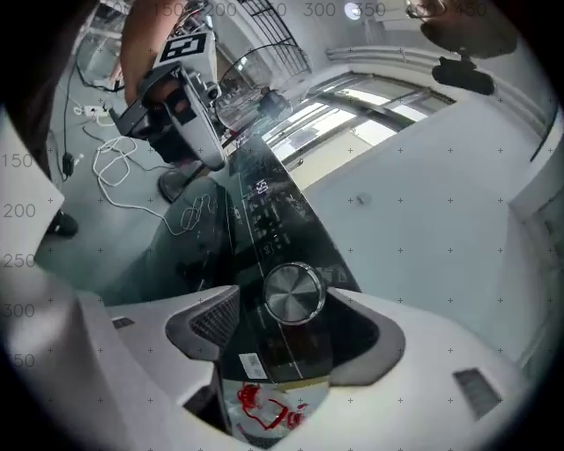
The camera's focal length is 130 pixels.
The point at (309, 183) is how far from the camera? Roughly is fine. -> The point at (309, 183) sits 1624 mm from the camera.
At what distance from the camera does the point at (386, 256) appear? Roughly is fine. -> From where the picture was taken, the point at (386, 256) is about 676 mm away.
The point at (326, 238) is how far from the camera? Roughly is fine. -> In camera coordinates, the point at (326, 238) has a depth of 138 mm.
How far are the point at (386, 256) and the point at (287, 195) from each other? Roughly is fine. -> Straight-line distance, the point at (386, 256) to the point at (287, 195): 831 mm.
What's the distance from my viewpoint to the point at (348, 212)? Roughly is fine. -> From the look of it, the point at (348, 212) is 905 mm from the camera.
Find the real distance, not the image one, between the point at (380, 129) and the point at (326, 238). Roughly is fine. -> As the crow flies, the point at (380, 129) to the point at (326, 238) is 2413 mm.
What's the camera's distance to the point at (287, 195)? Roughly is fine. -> The point at (287, 195) appears at a camera distance of 189 mm.
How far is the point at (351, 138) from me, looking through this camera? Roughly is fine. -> The distance between the camera and the point at (351, 138) comes out to 1617 mm.
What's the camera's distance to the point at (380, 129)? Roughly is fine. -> The photo places the point at (380, 129) at a depth of 1453 mm.
